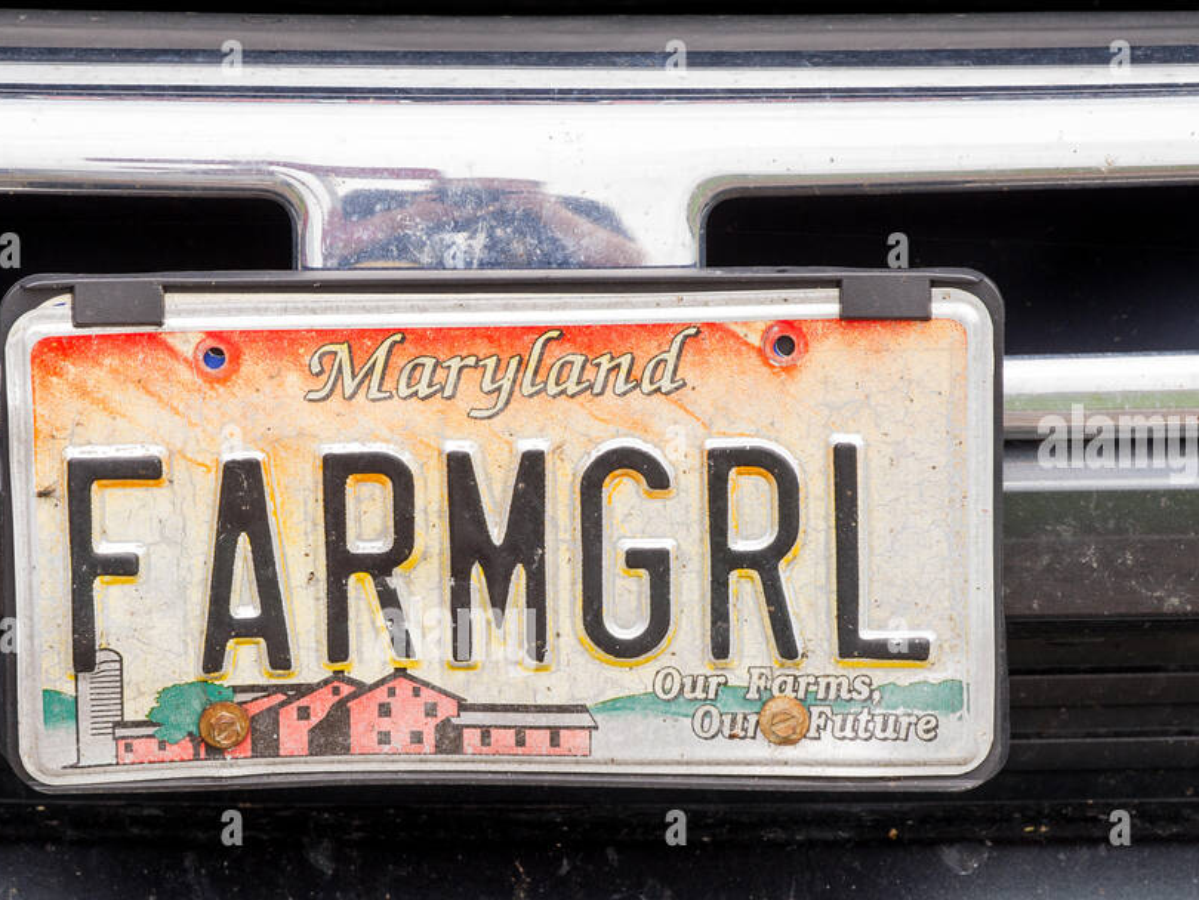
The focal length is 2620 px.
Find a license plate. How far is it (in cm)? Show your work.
Location: (502, 527)
Edge pixels: (11, 527), (995, 527)
Apparent size = 995 - 11 = 984 px
Actual size ≈ 30.4 cm
Distance from the camera = focal length · actual size / apparent size = 2620 · 30.4 / 984 = 80.9 cm
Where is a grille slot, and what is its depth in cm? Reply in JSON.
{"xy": [1065, 727], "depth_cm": 89.7}
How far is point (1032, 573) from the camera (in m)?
0.843
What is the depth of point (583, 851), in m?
0.883
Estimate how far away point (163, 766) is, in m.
0.825
